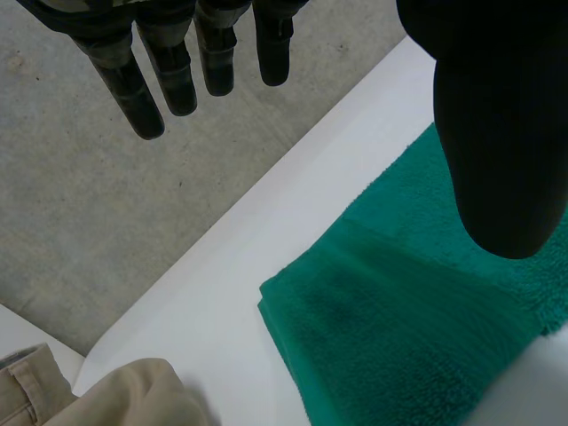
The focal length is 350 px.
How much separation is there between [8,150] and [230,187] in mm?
367

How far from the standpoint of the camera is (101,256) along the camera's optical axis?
0.634 metres

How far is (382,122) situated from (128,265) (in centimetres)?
51.3

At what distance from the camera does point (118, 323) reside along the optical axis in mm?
643

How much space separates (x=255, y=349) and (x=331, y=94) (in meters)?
0.572

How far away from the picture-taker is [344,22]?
69.1cm

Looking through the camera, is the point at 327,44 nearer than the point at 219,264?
No

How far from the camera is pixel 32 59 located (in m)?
0.548

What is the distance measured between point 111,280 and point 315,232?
472 mm

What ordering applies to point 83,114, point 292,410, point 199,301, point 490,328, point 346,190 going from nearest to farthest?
1. point 490,328
2. point 292,410
3. point 346,190
4. point 199,301
5. point 83,114

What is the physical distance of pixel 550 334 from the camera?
0.147 m

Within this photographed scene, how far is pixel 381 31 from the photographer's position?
2.356 feet

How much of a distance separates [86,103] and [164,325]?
1.301 feet

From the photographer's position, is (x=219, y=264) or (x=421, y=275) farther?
(x=219, y=264)

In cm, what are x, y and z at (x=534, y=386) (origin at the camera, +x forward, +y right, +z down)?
(13.6, 9.8, 6.7)

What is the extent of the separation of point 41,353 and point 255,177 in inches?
18.08

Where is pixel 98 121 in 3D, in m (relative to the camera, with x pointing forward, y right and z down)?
(0.592, -0.318, -0.162)

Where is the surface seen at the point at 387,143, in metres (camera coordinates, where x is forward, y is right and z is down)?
(0.390, 0.115, -0.082)

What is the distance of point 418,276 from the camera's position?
21.6 centimetres

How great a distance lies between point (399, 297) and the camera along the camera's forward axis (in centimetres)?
21.2

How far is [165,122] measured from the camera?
623 millimetres

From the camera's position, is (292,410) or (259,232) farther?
(259,232)

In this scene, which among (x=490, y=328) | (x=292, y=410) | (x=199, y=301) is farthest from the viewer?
(x=199, y=301)
